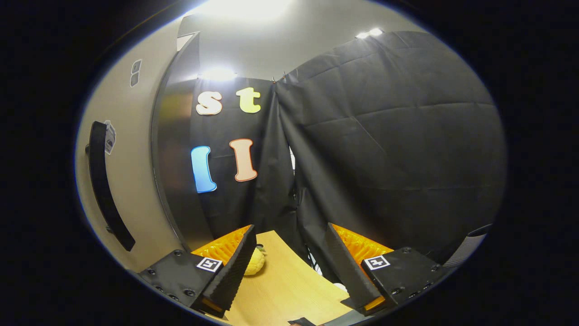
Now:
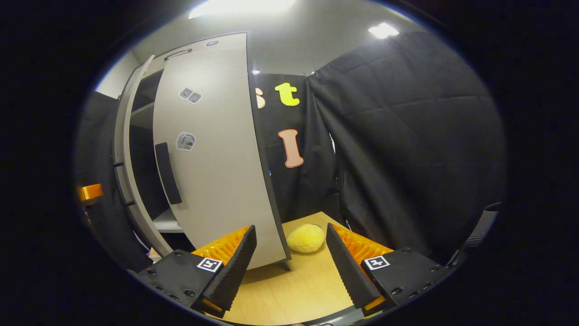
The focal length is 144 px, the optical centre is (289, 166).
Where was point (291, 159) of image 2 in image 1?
[242, 172]
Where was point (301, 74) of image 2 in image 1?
[270, 78]
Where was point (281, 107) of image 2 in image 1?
[239, 114]
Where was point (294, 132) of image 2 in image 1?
[248, 142]
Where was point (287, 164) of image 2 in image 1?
[237, 177]
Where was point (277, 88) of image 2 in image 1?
[238, 92]
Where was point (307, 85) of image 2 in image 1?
[273, 90]
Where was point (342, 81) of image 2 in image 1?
[307, 86]
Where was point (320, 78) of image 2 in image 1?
[287, 83]
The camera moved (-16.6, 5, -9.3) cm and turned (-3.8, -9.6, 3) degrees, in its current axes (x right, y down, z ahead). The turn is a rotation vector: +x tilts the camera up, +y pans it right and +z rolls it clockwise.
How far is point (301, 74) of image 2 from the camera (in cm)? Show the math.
In image 1: (270, 78)
Lens distortion: too large to triangulate
Depth ≈ 119.9 cm
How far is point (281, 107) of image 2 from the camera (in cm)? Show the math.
In image 1: (239, 114)
Lens distortion: too large to triangulate
Depth ≈ 104.6 cm
